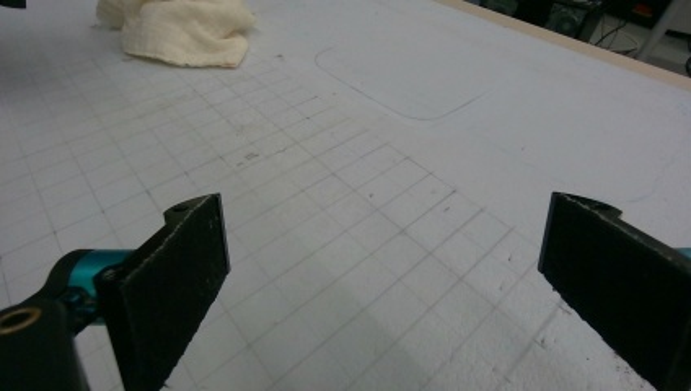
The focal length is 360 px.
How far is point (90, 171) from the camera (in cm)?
21.7
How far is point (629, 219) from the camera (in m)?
0.202
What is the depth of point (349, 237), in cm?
18.8
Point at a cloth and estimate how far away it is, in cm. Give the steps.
Position in the image: (183, 30)
Endpoints: (121, 34), (246, 34)
Size in the image = 246 - 121 = 125 px
Real size ≈ 11.3 cm
Depth = focal length * real size / size in the image = 360 * 11.3 / 125 = 32.5 cm
